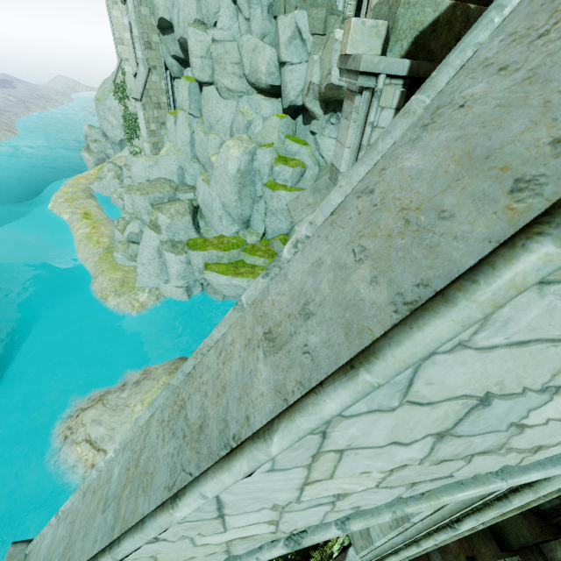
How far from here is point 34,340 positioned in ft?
47.5

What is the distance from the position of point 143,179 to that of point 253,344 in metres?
23.5

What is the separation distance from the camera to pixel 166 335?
15.7 m

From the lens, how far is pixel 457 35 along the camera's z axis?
11.9 ft

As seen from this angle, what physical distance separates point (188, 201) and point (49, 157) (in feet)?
116

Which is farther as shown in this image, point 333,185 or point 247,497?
point 333,185

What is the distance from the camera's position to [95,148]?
3148 centimetres

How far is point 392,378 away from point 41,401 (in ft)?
53.5

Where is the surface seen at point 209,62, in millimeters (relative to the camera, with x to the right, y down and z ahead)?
(-3994, -12328, 15875)

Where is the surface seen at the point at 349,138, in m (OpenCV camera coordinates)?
(1.03, -2.14, 4.21)

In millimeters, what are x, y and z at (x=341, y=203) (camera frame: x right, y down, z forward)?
(252, -317, 1161)

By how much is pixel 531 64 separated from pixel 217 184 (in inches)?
645

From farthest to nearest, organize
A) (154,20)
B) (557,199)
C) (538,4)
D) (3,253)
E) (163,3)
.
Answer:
1. (3,253)
2. (154,20)
3. (163,3)
4. (538,4)
5. (557,199)

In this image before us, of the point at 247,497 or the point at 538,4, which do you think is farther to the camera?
the point at 247,497

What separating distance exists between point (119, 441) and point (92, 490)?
648 millimetres

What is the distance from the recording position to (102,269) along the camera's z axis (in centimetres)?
1806

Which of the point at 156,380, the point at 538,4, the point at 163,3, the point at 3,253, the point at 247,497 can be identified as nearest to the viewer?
the point at 538,4

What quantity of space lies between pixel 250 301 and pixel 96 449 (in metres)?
12.7

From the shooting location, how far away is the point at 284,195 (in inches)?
612

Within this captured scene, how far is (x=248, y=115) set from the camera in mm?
15945

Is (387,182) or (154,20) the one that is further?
(154,20)

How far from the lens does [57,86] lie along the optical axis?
234 feet

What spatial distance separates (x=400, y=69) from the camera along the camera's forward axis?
141 inches
